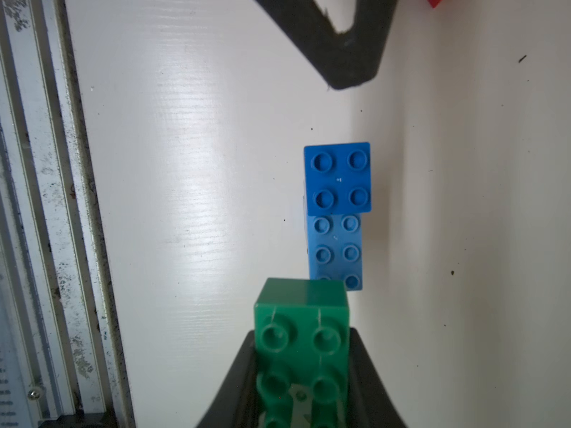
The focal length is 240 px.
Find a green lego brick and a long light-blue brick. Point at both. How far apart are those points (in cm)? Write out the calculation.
Green lego brick: at (302, 330), depth ≈ 7.9 cm
Long light-blue brick: at (338, 248), depth ≈ 12.0 cm
Gap in the image plane ≈ 2.7 cm
Depth gap = 12.0 - 7.9 = 4.1 cm
Total distance = sqrt(gap in the image plane^2 + depth gap^2) = sqrt(2.7^2 + 4.1^2) = 4.9 cm
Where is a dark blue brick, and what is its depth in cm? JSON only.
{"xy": [338, 177], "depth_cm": 11.2}
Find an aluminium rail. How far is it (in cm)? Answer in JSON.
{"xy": [24, 222], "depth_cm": 20.9}
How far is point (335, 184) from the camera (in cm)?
11.3
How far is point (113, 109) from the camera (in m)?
0.198
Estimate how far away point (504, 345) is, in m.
0.239
